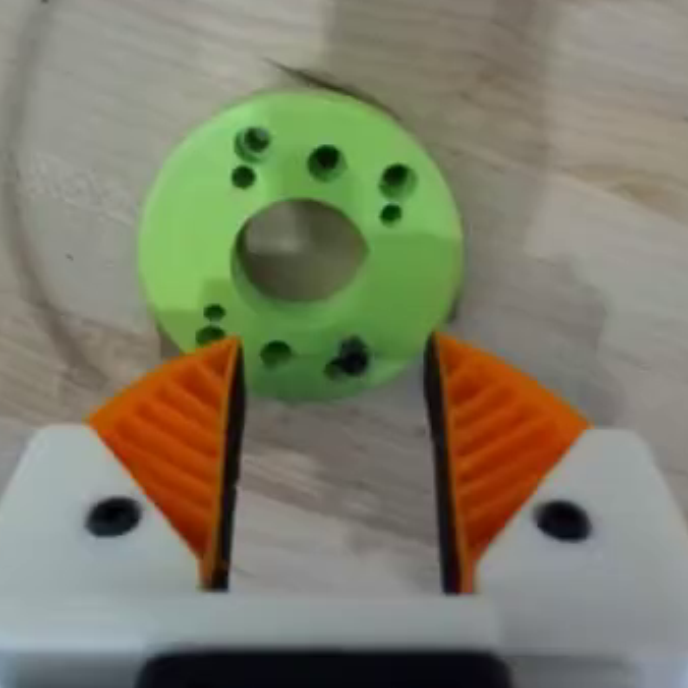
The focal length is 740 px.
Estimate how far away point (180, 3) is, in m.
0.194
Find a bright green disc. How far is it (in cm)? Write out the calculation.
Position in the image: (302, 145)
Edges: (168, 163), (440, 322)
Span in the image = √((440 - 168)² + (322 - 163)²) = 315 px
Physical span ≈ 8.6 cm
Depth = focal length × physical span / span in the image = 740 × 8.6 / 315 = 20.2 cm
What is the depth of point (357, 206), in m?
0.195
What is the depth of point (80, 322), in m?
0.232
